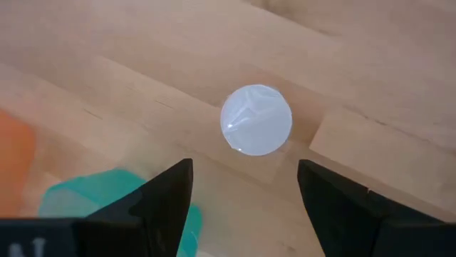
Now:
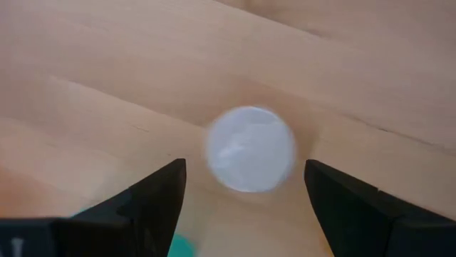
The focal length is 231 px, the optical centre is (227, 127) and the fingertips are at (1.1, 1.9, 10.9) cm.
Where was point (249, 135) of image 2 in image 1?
[256, 108]
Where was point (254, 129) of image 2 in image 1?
[261, 103]
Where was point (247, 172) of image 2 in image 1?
[252, 138]
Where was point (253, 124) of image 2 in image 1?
[260, 98]
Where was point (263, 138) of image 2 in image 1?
[267, 111]
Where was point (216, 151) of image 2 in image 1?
[228, 118]
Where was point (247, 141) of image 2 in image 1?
[254, 113]
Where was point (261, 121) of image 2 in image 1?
[266, 96]
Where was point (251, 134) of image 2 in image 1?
[257, 107]
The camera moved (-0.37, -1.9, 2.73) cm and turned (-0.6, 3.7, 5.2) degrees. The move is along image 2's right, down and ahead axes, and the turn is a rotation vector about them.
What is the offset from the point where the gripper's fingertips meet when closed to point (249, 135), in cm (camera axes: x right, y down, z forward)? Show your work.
Match in image 1: (256, 108)
Lens distortion: small
With the camera's turn undone = (256, 108) rotated by (0.6, -3.7, -5.2) degrees = (239, 104)
Disparity in y = 104 − 135 = -31 px
Pixels from centre = 104 − 127 = -23 px
Depth = (focal length × move down − pixels from centre × move ahead) / disparity = (231 × (-1.9) − (-23) × 2.73) / (-31) = (-438.9 − (-62.79)) / (-31) = -376.11 / (-31) = 12.1 cm
Right of the camera = (x − centre x) × depth / focal length = (249 − 227) × 12.1 / 231 = 1.2 cm
Down from the camera = (y − centre y) × depth / focal length = (135 − 127) × 12.1 / 231 = 0.4 cm
Offset = (right, down, depth) − fingertips = (1.2, 0.4, 12.1) − (1.1, 1.9, 10.9) = (0.1, -1.5, 1.2) cm
Between the fingers? no
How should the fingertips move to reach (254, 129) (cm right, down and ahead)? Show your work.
Match in image 1: (261, 103)
Lens distortion: small
With the camera's turn undone = (261, 103) rotated by (0.6, -3.7, -5.2) degrees = (244, 98)
Disparity in y = 98 − 129 = -31 px
Pixels from centre = 98 − 127 = -29 px
Depth = (focal length × move down − pixels from centre × move ahead) / disparity = (231 × (-1.9) − (-29) × 2.73) / (-31) = (-438.9 − (-79.17)) / (-31) = -359.73 / (-31) = 11.6 cm
Right of the camera = (x − centre x) × depth / focal length = (254 − 227) × 11.6 / 231 = 1.4 cm
Down from the camera = (y − centre y) × depth / focal length = (129 − 127) × 11.6 / 231 = 0.1 cm
Offset = (right, down, depth) − fingertips = (1.4, 0.1, 11.6) − (1.1, 1.9, 10.9) = (0.3, -1.8, 0.7) cm
Between the fingers? maybe
